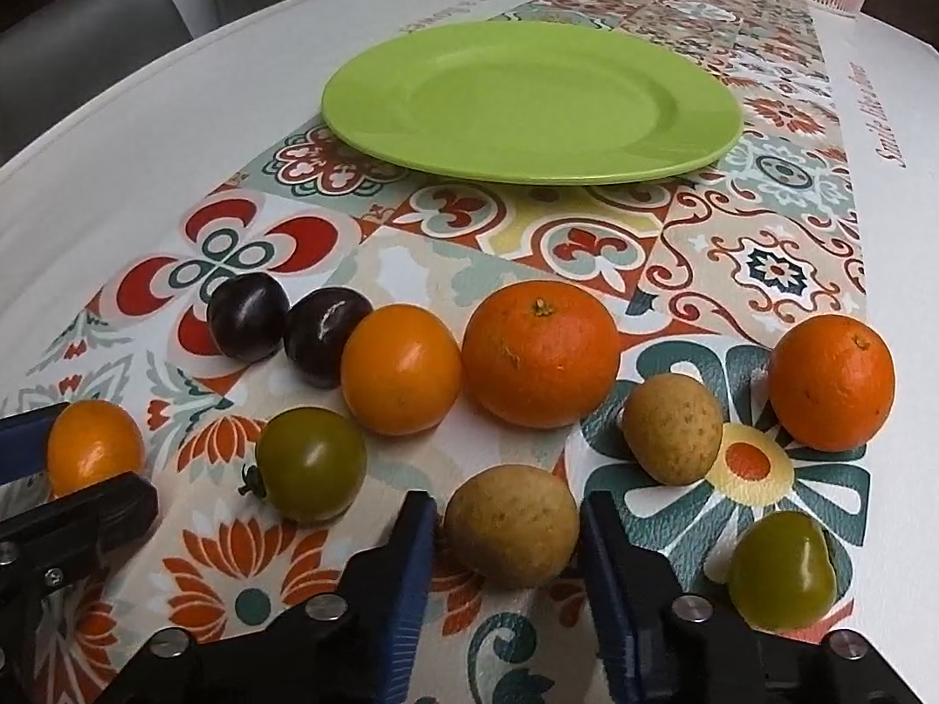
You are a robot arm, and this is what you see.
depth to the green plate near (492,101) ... 263 mm
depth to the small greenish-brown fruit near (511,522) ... 103 mm
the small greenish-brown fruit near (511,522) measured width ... 28 mm
